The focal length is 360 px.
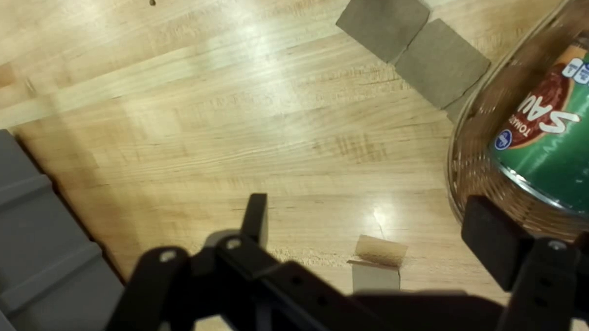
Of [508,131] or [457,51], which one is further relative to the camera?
[457,51]

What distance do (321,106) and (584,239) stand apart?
0.20 meters

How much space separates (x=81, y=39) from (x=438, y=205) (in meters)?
0.40

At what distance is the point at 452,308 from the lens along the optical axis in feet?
0.29

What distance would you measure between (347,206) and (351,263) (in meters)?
0.06

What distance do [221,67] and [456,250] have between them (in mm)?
259

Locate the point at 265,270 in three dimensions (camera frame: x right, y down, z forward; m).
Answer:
(-0.008, 0.028, 0.094)

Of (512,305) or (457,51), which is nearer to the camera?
(512,305)

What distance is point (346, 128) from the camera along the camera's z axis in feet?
0.98

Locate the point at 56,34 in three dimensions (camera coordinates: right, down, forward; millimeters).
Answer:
(-269, -148, 411)

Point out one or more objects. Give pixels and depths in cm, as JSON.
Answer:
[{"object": "brown basket", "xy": [469, 158], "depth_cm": 22.4}, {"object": "green can", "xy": [564, 134], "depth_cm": 17.2}, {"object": "table", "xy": [261, 154], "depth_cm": 34.8}]

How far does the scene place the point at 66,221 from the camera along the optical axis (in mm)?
517

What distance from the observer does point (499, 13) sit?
0.22 metres

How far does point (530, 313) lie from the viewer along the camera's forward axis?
0.08 m

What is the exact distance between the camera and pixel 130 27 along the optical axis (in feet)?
1.18

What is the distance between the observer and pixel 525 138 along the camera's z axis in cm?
18.5

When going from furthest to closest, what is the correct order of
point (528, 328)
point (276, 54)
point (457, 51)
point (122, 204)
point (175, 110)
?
point (122, 204)
point (175, 110)
point (276, 54)
point (457, 51)
point (528, 328)

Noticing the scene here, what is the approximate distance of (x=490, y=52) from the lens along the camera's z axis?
23.3cm
